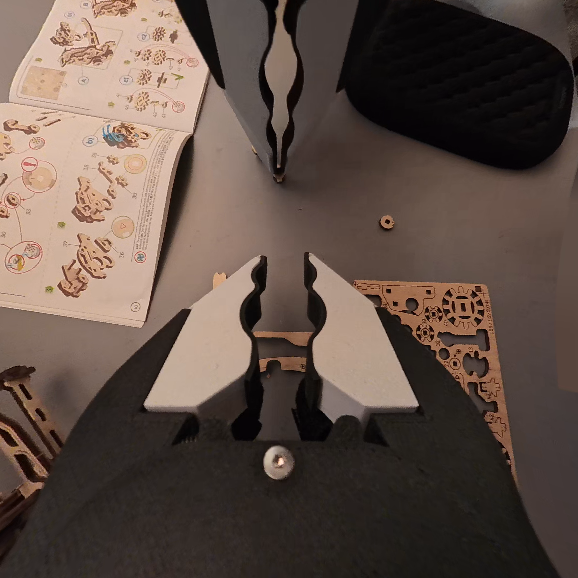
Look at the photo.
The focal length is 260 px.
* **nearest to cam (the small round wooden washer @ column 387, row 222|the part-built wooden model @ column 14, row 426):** The part-built wooden model
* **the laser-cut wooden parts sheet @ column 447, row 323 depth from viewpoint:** 18.3 centimeters
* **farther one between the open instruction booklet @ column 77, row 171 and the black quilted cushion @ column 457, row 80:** The black quilted cushion
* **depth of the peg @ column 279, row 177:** 19.3 centimeters
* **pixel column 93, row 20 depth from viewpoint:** 21.3 centimeters
